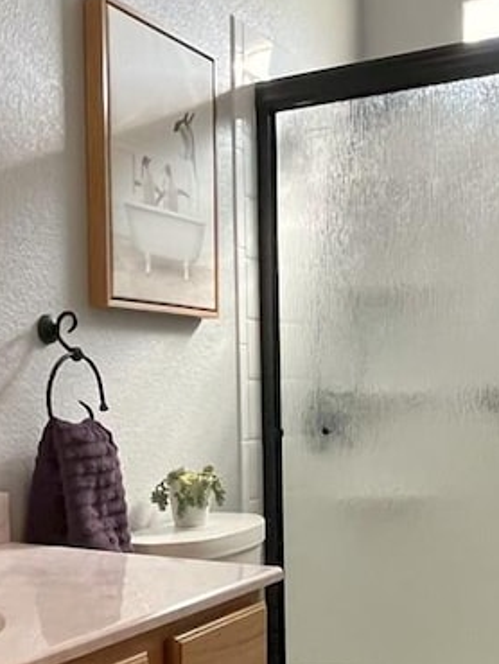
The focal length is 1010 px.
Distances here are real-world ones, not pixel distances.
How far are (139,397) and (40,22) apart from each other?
0.76 metres

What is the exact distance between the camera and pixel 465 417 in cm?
253

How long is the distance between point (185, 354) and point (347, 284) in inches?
22.6

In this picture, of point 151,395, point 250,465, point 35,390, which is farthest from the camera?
point 250,465

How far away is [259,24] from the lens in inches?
108

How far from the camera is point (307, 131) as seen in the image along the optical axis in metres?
2.76

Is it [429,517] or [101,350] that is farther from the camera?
[429,517]

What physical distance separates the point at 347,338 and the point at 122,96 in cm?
94

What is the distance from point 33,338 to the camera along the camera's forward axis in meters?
1.84

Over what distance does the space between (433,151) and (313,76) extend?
1.18 feet

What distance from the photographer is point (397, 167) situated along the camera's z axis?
2672 millimetres

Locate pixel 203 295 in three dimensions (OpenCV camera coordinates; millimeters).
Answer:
(-107, -81, 2342)

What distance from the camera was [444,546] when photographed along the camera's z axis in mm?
2546

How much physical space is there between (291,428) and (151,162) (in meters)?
0.88

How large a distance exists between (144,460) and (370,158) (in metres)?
1.05

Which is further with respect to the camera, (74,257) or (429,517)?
(429,517)

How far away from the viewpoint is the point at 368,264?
2693mm

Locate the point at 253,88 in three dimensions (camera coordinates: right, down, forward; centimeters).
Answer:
(1, -62, 270)

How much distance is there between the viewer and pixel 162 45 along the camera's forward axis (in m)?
2.24

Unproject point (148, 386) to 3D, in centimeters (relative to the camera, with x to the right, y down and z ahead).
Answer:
(-22, 12, 218)

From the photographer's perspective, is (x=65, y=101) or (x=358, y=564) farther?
(x=358, y=564)

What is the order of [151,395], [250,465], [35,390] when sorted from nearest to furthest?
[35,390]
[151,395]
[250,465]

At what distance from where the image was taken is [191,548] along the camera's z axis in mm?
1925
